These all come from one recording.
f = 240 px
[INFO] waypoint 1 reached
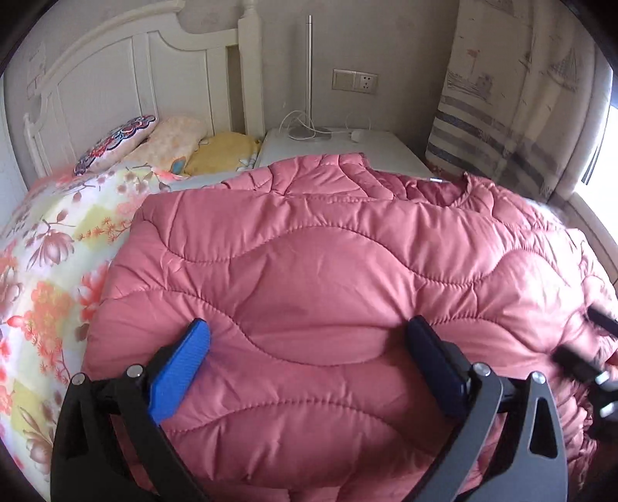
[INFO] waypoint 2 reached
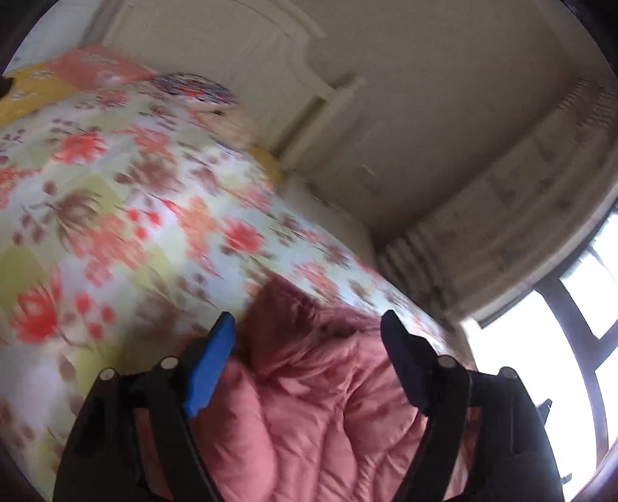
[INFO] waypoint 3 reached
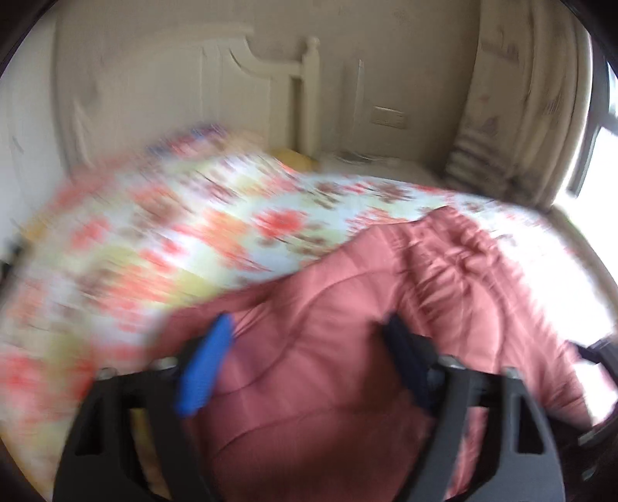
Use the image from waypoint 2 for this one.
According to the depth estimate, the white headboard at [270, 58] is 78 cm from the camera.
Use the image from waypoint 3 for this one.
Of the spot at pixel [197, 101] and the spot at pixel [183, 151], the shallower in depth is the spot at pixel [183, 151].
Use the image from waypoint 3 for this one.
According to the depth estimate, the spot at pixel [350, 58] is 78 cm from the camera.
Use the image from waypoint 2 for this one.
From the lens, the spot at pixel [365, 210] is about 124 cm away.
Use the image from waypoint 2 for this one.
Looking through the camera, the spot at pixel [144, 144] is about 24 cm away.
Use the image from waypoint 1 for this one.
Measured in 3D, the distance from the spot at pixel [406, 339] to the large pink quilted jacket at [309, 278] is 6 cm.
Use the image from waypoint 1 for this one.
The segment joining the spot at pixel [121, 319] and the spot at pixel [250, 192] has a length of 11 cm.
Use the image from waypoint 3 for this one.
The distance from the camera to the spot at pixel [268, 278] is 26 cm.
